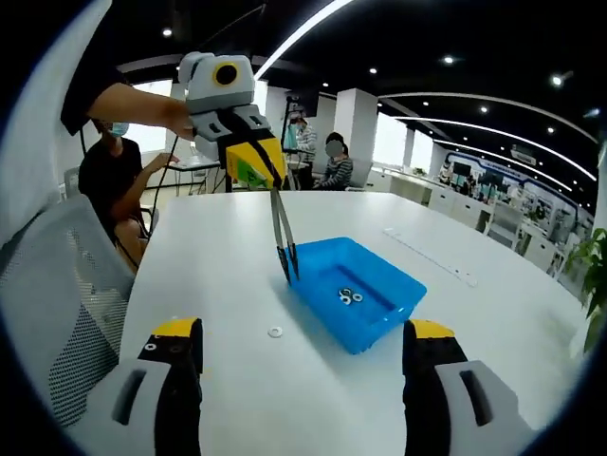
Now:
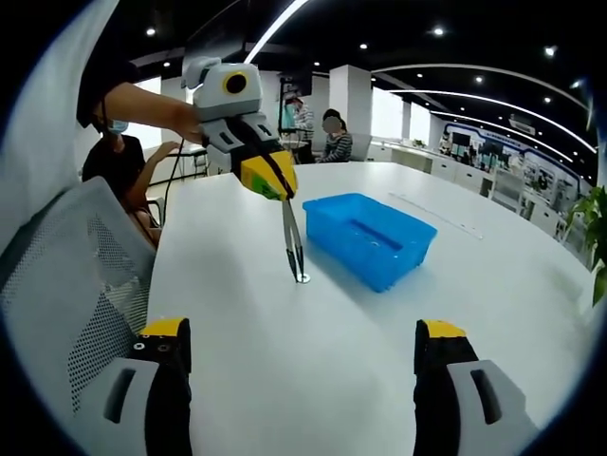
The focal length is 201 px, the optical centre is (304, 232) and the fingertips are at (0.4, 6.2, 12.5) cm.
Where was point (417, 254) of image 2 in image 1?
[402, 315]
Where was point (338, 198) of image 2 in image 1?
[325, 242]
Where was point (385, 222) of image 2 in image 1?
[372, 273]
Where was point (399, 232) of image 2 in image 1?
[386, 286]
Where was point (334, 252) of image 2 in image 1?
[312, 306]
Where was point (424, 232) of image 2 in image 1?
[413, 290]
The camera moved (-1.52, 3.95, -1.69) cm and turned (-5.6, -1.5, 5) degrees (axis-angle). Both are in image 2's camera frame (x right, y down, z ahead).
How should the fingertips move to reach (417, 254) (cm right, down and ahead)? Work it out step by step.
In image 1: (402, 315)
Lens distortion: too large to triangulate
Depth ≈ 21.1 cm
Right of the camera ≈ 13.5 cm
Down from the camera ≈ 2.6 cm
Offset = (right, down, depth) - fingertips = (13.5, 2.6, 21.1) - (0.4, 6.2, 12.5) = (13.1, -3.6, 8.6) cm
Is that point where the fingertips would close? no
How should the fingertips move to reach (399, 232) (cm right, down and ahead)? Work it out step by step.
In image 1: (386, 286)
Lens distortion: too large to triangulate
Depth ≈ 28.3 cm
Right of the camera ≈ 14.6 cm
Down from the camera ≈ 0.0 cm
Offset = (right, down, depth) - fingertips = (14.6, 0.0, 28.3) - (0.4, 6.2, 12.5) = (14.2, -6.2, 15.8) cm
Is that point where the fingertips would close? no
